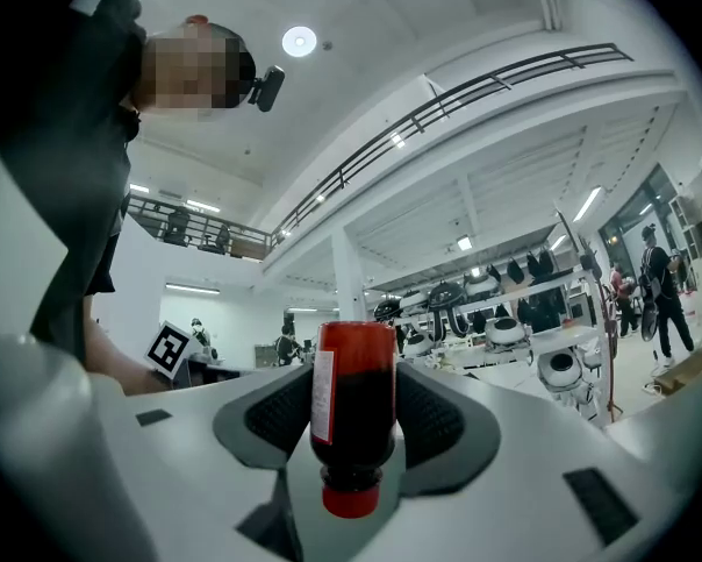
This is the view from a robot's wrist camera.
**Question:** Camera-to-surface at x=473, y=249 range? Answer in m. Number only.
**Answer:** 1.19

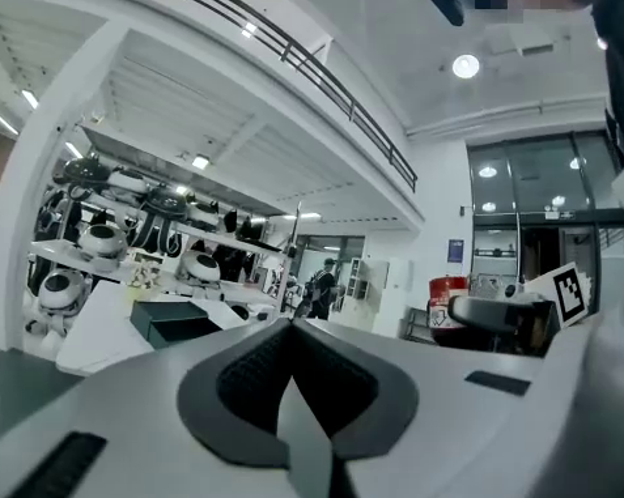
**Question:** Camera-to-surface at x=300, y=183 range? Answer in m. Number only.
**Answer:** 3.55

